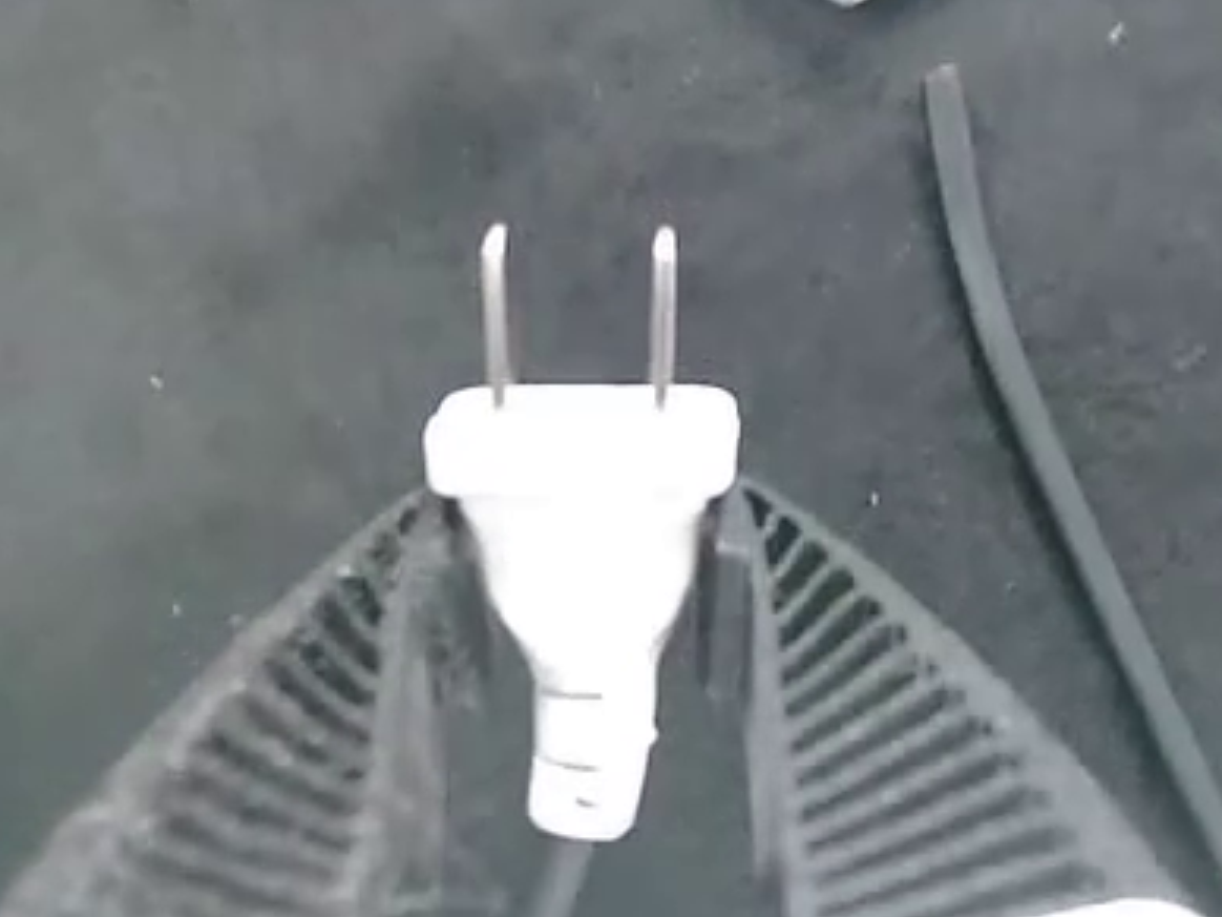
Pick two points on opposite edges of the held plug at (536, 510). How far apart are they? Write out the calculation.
Real size ~ 2.3 cm
Edges: (431, 480), (697, 556)
Size in pixels = sqrt((697 - 431)**2 + (556 - 480)**2) = 277 px
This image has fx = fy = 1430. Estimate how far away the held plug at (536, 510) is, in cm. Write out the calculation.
Distance = focal length * real size / size in pixels = 1430 * 2.3 / 277 = 11.9 cm
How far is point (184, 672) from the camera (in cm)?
17.3
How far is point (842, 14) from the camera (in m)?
0.198
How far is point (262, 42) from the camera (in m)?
0.194
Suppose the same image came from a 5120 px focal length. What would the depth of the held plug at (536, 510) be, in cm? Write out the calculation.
Distance = focal length * real size / size in pixels = 5120 * 2.3 / 277 = 42.5 cm
